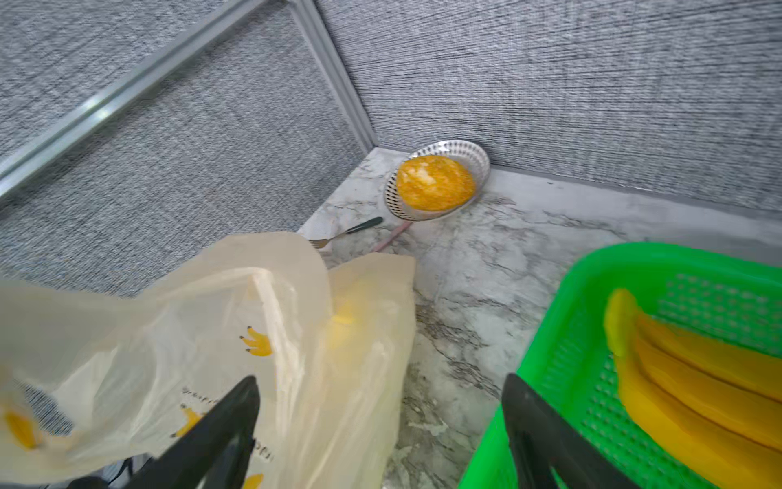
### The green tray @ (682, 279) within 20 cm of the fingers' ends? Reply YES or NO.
NO.

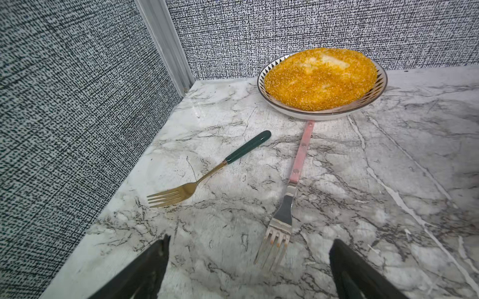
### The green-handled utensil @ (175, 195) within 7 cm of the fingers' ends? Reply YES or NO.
NO.

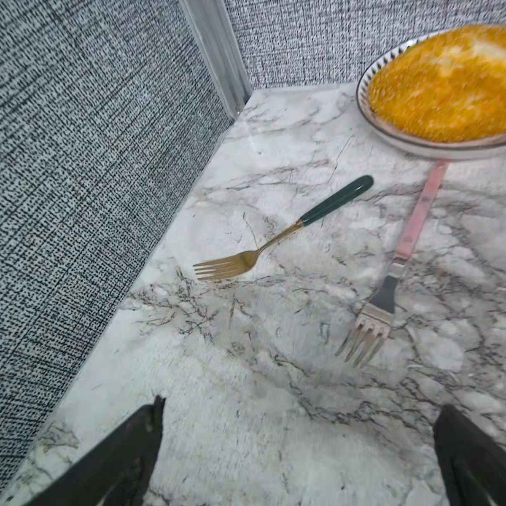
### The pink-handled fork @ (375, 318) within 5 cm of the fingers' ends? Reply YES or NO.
NO.

